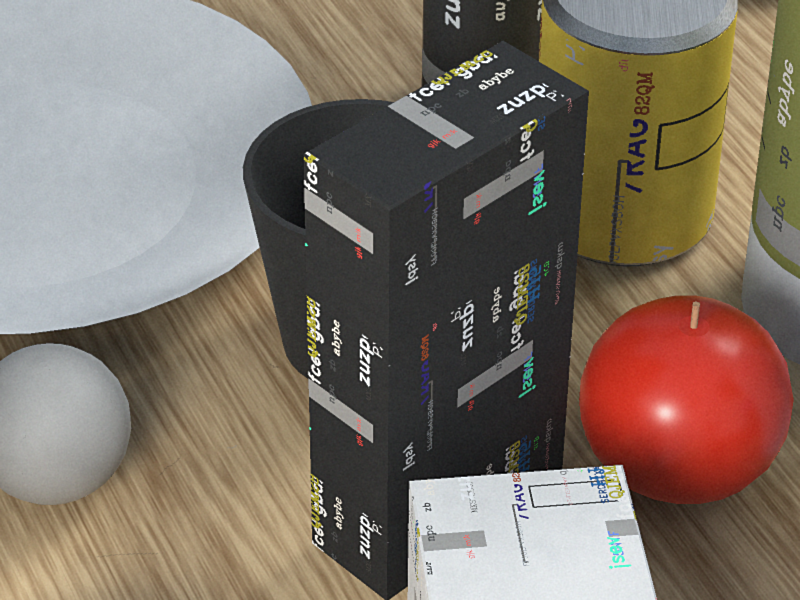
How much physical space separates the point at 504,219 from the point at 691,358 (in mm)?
101

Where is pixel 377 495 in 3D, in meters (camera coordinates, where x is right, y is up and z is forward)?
(-0.007, -0.065, 0.834)

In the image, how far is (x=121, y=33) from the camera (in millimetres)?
1094

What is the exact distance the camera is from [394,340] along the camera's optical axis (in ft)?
2.581

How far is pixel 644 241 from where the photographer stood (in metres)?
0.987

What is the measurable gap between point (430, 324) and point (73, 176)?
0.284 m

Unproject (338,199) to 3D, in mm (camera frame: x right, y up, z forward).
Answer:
(-19, 31, 768)

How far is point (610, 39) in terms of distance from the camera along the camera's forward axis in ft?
3.051

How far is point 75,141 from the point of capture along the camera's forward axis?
1.052 metres

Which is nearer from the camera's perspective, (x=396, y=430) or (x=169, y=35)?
(x=396, y=430)

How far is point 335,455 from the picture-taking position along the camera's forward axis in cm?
84.2

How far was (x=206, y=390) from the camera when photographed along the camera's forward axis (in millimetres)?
944

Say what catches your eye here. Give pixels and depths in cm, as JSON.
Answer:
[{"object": "box", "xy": [439, 297], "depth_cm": 79.3}, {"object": "can", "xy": [645, 118], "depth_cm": 94.7}]

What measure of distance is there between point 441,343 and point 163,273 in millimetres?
199

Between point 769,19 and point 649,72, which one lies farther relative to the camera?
point 769,19

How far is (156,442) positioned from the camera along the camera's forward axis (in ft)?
3.026

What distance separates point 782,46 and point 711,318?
102mm

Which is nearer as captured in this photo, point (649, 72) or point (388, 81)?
point (649, 72)
